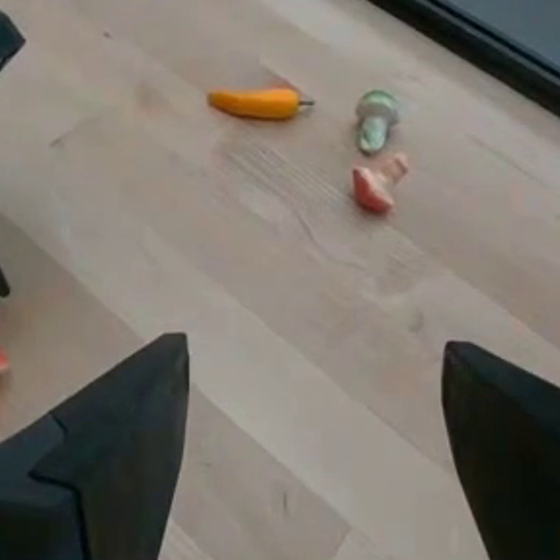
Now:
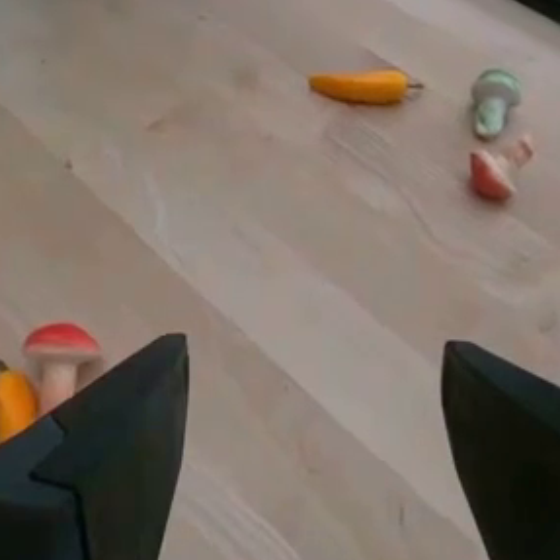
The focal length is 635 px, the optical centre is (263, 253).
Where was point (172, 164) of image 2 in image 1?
[76, 180]
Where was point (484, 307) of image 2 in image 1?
[363, 311]
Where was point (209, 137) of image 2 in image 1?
[112, 152]
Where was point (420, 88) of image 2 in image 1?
[311, 105]
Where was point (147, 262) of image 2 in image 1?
[51, 276]
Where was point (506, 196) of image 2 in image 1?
[385, 208]
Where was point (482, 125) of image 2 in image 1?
[366, 142]
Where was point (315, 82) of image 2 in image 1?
[213, 98]
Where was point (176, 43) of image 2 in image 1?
[79, 57]
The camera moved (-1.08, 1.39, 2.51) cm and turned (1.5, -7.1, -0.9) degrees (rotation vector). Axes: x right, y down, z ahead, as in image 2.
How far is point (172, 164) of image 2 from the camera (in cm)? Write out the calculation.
In image 1: (76, 180)
Lens distortion: small
Corrected for the turn = (76, 180) rotated by (-1.5, 7.1, 0.9) degrees = (160, 196)
Parallax in y = 196 - 164 = 32 px
Pixels from centre = 196 - 253 = -57 px
Depth = (focal length * move down - pixels from centre * move ahead) / parallax = (635 * 1.39 - (-57) * 2.51) / 32 = (882.65 - (-143.07)) / 32 = 1025.72 / 32 = 32.1 cm
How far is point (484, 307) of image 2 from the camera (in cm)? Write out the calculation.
In image 1: (363, 311)
Lens distortion: small
Corrected for the turn = (363, 311) rotated by (-1.5, 7.1, 0.9) degrees = (445, 332)
Parallax in x = 445 - 484 = -39 px
Pixels from centre = 445 - 263 = 182 px
Depth = (focal length * move right - pixels from centre * move ahead) / parallax = (635 * (-1.08) - 182 * 2.51) / (-39) = (-685.8 - 456.82) / (-39) = -1142.62 / (-39) = 29.3 cm
